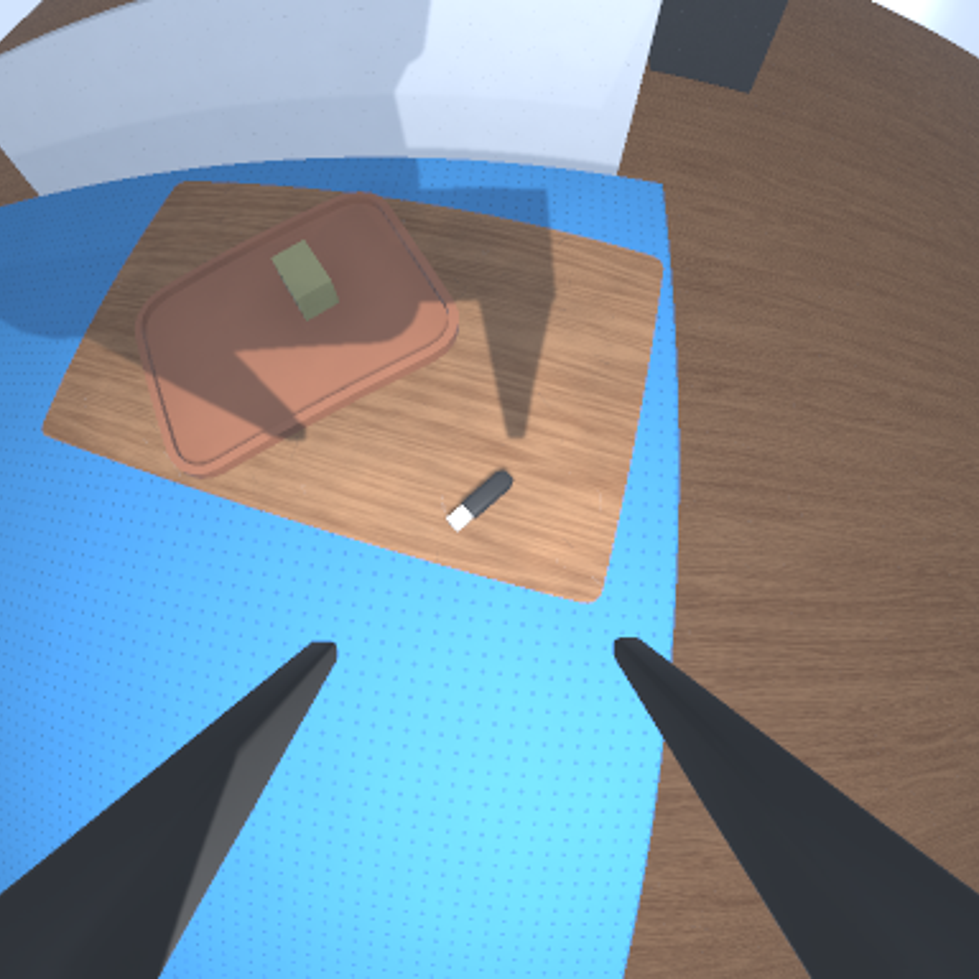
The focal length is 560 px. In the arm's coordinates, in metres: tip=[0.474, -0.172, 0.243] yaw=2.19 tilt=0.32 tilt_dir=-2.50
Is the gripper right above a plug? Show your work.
Plug: pixel (480, 500)
Spot straight below the gripper: (478, 644)
Offset right in the picture ≈ 0.003 m
Offset up in the picture ≈ 0.099 m
Picture right, in the arm's axes = (cos(yaw), sin(yaw)) = (cos(2.19), sin(2.19)) = (-0.580, 0.814)
Picture up, in the arm's axes = (-sin(yaw), cos(yaw)) = (-0.814, -0.580)
Move = offset right × picture right + offset up × picture up = 0.003 × (-0.580, 0.814) + 0.099 × (-0.814, -0.580) = (-0.082, -0.055) m
New position = tip + move = (0.474, -0.172) + (-0.082, -0.055) = (0.392, -0.227) m
Length of the move = √((-0.082)² + (-0.055)²) = 0.099 m
Lined up (within 0.02 m)? 0.099 ≥ 0.02, so no
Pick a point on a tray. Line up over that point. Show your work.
Tray: pixel (263, 350)
Spot straight below the gripper: (478, 644)
Offset right in the picture ≈ -0.176 m
Offset up in the picture ≈ 0.232 m
Picture right, in the arm's axes = (cos(yaw), sin(yaw)) = (cos(2.19), sin(2.19)) = (-0.580, 0.814)
Picture up, in the arm's axes = (-sin(yaw), cos(yaw)) = (-0.814, -0.580)
Move = offset right × picture right + offset up × picture up = -0.176 × (-0.580, 0.814) + 0.232 × (-0.814, -0.580) = (-0.087, -0.278) m
New position = tip + move = (0.474, -0.172) + (-0.087, -0.278) = (0.387, -0.450) m
Length of the move = √((-0.087)² + (-0.278)²) = 0.291 m
Lined up before moving (within 0.02 m)? 0.291 ≥ 0.02, so no
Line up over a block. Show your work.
Block: pixel (304, 279)
Spot straight below the gripper: (478, 644)
Offset right in the picture ≈ -0.136 m
Offset up in the picture ≈ 0.279 m
Picture right, in the arm's axes = (cos(yaw), sin(yaw)) = (cos(2.19), sin(2.19)) = (-0.580, 0.814)
Picture up, in the arm's axes = (-sin(yaw), cos(yaw)) = (-0.814, -0.580)
Move = offset right × picture right + offset up × picture up = -0.136 × (-0.580, 0.814) + 0.279 × (-0.814, -0.580) = (-0.148, -0.273) m
New position = tip + move = (0.474, -0.172) + (-0.148, -0.273) = (0.326, -0.445) m
Length of the move = √((-0.148)² + (-0.273)²) = 0.311 m
Lined up before moving (within 0.02 m)? 0.311 ≥ 0.02, so no
